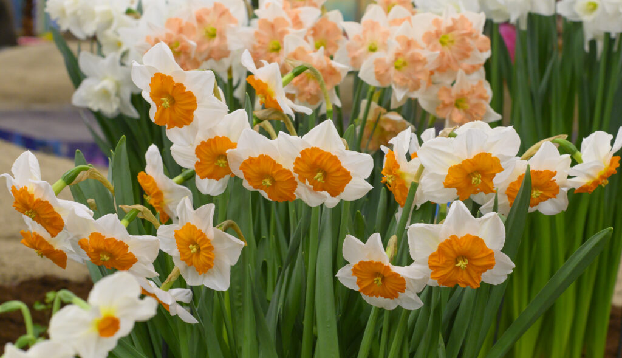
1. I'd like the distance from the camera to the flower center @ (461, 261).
719 mm
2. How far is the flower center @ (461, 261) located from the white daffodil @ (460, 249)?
11 mm
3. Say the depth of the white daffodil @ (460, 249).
717 mm
